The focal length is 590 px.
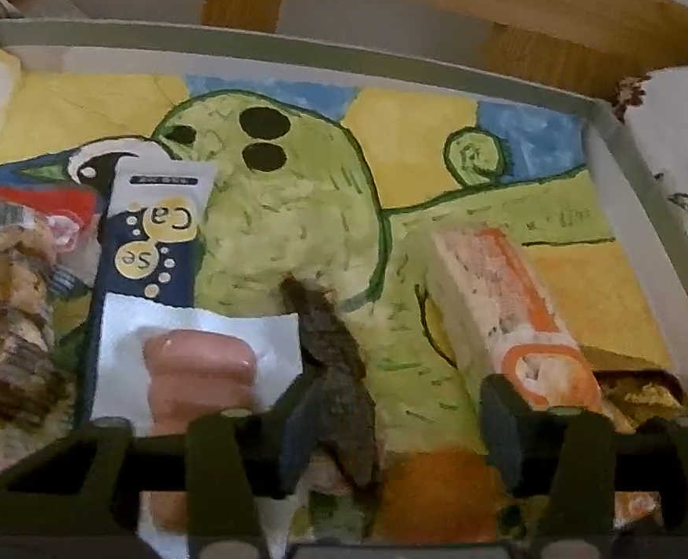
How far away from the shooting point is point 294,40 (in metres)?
0.276

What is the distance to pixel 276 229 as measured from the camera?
0.239 metres

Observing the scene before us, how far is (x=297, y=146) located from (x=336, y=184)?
0.095 ft

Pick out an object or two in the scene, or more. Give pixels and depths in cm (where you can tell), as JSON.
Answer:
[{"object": "green creature", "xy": [279, 205], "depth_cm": 24.8}, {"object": "dark brown jerky-like strip", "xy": [336, 369]}, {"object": "grey tray", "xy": [287, 42], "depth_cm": 27.6}]

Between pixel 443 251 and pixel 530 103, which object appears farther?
pixel 530 103

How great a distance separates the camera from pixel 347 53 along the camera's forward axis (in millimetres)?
283

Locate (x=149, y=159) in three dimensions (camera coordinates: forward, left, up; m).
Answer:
(0.244, 0.087, 0.052)

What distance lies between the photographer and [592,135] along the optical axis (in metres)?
0.304

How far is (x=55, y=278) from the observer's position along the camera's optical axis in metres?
0.185

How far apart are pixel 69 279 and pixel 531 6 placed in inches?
12.30

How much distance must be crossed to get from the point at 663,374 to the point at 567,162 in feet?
0.478

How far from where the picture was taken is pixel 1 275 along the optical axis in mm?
164

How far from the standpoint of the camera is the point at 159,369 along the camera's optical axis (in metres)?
0.170

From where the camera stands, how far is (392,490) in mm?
178

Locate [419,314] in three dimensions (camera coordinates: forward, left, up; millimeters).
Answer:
(226, -29, -14)

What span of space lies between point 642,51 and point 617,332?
0.240m

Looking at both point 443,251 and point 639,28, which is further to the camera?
point 639,28

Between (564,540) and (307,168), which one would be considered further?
(307,168)
